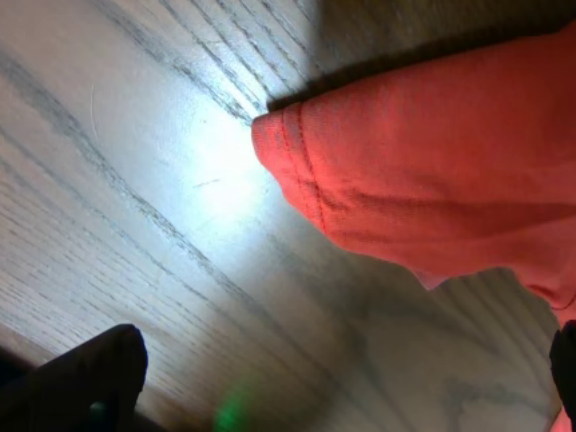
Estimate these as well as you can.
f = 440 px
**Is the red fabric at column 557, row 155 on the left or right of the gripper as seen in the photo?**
The red fabric? right.

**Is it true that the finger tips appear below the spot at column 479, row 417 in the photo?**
No.

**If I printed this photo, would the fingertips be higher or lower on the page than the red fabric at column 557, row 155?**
In the photo, the fingertips appear lower than the red fabric at column 557, row 155.

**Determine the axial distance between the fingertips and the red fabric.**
7.5 cm from the fingertips.

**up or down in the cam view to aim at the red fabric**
In the picture, up.

